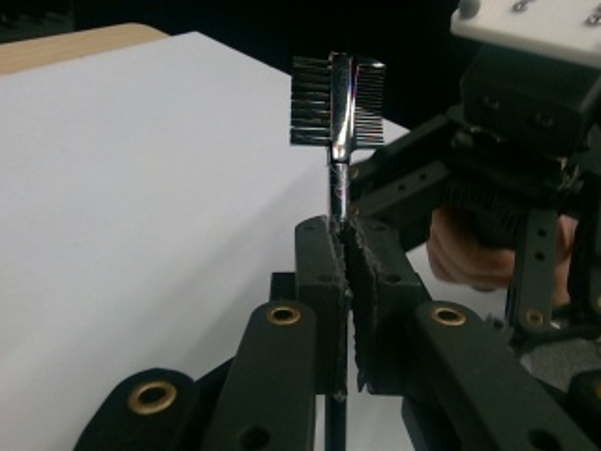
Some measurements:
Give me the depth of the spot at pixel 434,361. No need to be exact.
6 cm
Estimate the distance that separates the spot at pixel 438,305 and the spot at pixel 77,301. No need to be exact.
22 cm
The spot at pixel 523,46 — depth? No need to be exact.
14 cm
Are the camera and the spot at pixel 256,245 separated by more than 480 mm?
nope
